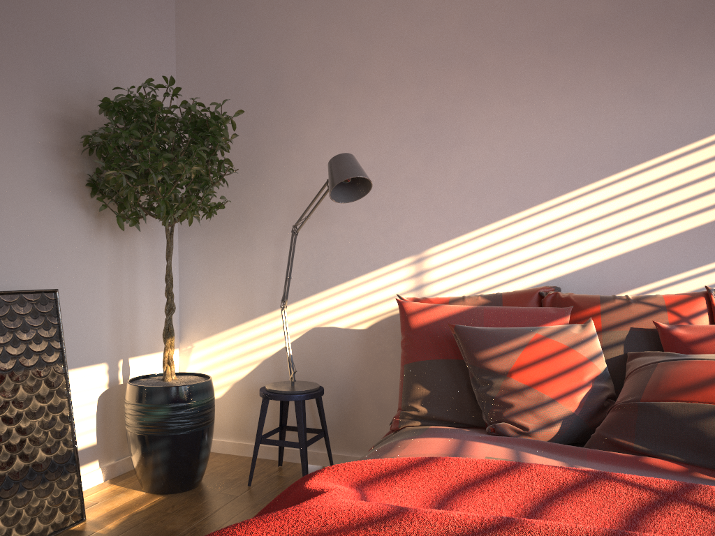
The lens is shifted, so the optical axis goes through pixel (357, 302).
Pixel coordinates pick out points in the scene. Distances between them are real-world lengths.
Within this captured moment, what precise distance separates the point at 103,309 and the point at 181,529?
1219 millimetres

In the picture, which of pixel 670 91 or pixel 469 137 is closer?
pixel 670 91

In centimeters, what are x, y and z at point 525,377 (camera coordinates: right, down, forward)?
(60, 27, 222)

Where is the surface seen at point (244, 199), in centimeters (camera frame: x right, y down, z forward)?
(-65, -59, 357)

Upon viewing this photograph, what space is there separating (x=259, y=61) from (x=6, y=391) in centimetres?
217

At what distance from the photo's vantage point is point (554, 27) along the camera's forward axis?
292cm

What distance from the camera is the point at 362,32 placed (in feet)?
10.7

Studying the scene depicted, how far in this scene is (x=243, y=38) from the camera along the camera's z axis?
3515 mm

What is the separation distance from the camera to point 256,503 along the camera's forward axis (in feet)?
9.55

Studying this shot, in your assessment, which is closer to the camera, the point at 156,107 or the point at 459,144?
the point at 156,107

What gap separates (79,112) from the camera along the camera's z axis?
3010 millimetres

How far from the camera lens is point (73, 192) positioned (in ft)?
9.79

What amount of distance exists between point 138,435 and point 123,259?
37.7 inches

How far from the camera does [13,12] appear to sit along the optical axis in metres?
2.66

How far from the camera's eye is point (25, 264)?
2740 mm

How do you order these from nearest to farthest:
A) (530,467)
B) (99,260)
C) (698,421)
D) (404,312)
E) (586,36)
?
(530,467) < (698,421) < (404,312) < (586,36) < (99,260)

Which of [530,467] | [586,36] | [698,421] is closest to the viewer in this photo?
[530,467]

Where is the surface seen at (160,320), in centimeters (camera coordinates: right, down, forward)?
(-115, 11, 360)

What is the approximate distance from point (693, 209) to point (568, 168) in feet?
1.87

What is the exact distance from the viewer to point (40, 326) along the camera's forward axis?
8.56 ft

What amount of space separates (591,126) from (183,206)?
1.95 metres

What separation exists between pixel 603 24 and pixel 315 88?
1466 mm

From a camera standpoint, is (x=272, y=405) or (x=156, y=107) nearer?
(x=156, y=107)
